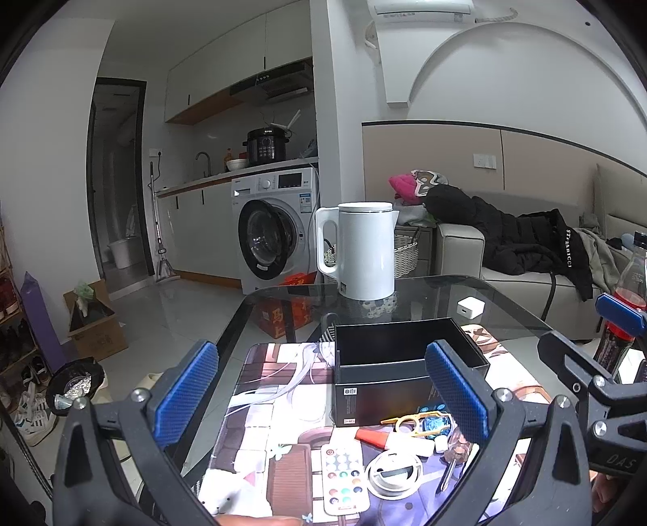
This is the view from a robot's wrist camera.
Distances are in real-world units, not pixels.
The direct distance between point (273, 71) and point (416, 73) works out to 1.04 m.
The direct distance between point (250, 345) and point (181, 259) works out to 2.10 m.
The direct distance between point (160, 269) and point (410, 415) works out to 2.55 m.
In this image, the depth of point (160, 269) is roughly 2.12 m.
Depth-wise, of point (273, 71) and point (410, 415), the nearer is point (410, 415).
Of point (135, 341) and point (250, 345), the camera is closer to point (250, 345).
